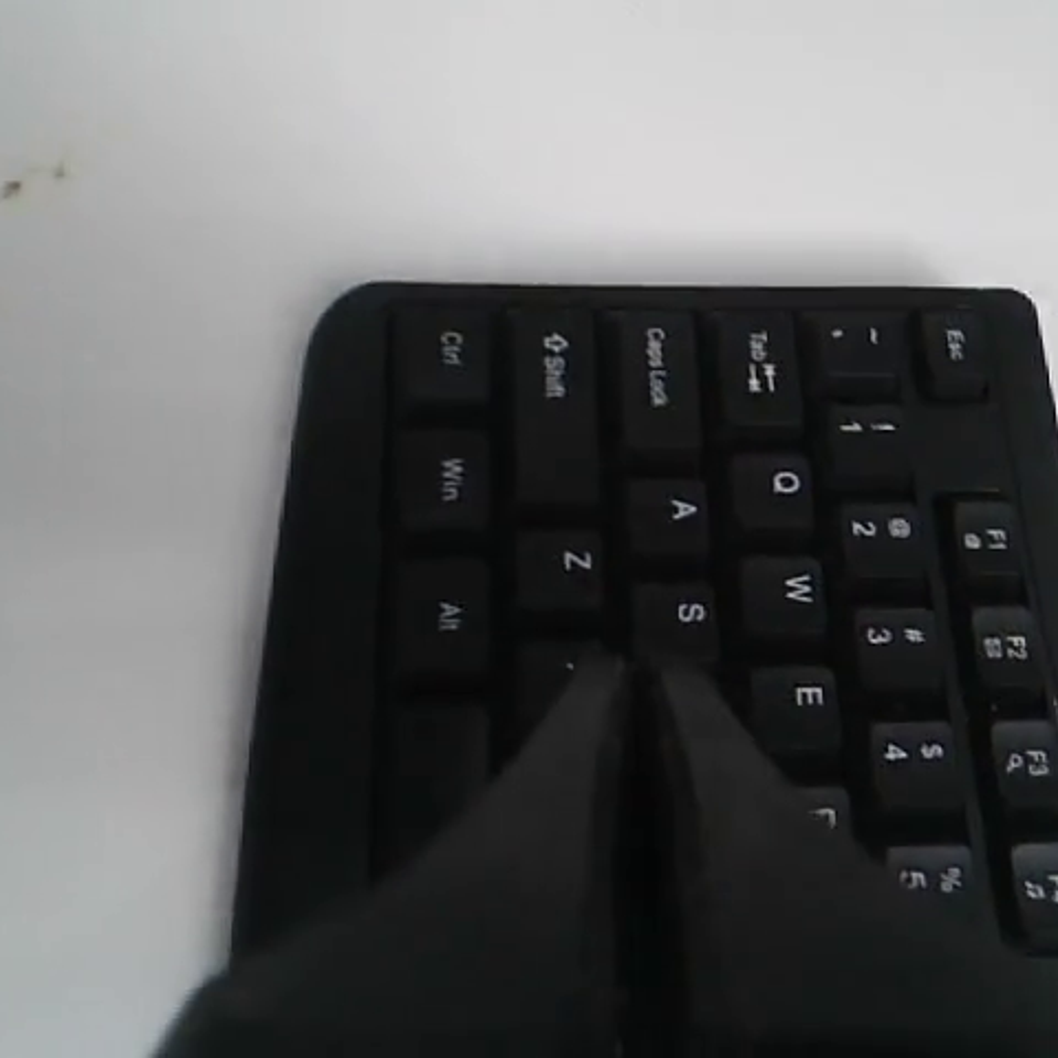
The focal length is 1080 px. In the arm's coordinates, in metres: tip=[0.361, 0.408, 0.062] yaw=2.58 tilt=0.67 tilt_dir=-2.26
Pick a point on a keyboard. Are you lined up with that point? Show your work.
Keyboard: pixel (799, 494)
Going straight down, the gripper lands at: (579, 805)
Error right in the picture ≈ 0.035 m
Error up in the picture ≈ 0.053 m
Picture right, in the arm's axes = (cos(yaw), sin(yaw)) = (cos(2.58), sin(2.58)) = (-0.846, 0.533)
Picture up, in the arm's axes = (-sin(yaw), cos(yaw)) = (-0.533, -0.846)
Move = error right × picture right + error up × picture up = 0.035 × (-0.846, 0.533) + 0.053 × (-0.533, -0.846) = (-0.058, -0.026) m
Goal = tip + move = (0.361, 0.408) + (-0.058, -0.026) = (0.303, 0.382) m
Length of the move = √((-0.058)² + (-0.026)²) = 0.064 m
Lined up (within 0.02 m)? 0.064 ≥ 0.02, so no
